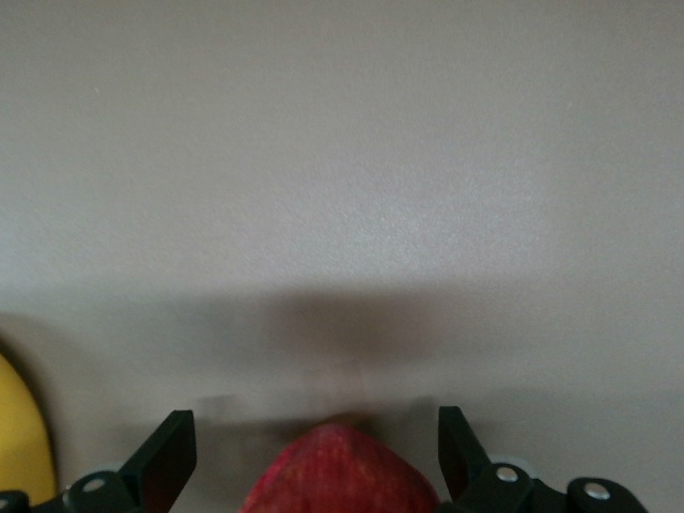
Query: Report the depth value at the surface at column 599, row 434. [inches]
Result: 6.4
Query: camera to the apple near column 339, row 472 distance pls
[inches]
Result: 5.1
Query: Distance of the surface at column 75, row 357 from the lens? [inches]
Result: 6.7
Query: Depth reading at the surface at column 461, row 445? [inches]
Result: 4.8
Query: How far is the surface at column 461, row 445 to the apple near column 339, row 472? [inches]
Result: 1.5
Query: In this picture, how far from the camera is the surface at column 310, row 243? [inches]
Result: 6.6
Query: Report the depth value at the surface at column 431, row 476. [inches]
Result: 6.5
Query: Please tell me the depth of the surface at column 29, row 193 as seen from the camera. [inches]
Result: 6.8
